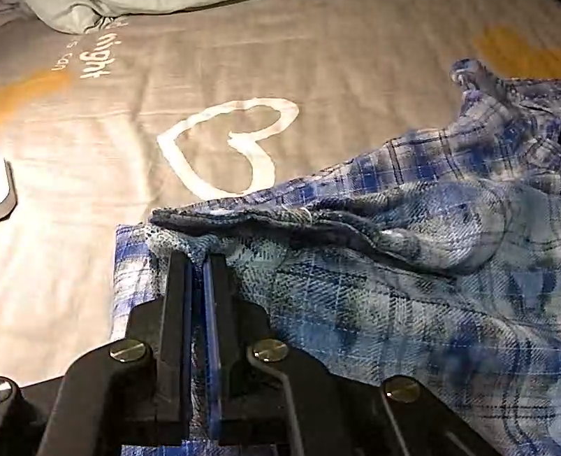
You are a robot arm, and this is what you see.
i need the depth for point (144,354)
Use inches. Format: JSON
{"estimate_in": 3.0}
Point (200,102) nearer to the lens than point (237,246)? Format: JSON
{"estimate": false}
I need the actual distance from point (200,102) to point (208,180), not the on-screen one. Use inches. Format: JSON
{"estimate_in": 4.1}
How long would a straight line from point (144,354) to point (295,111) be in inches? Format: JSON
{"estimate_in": 12.0}
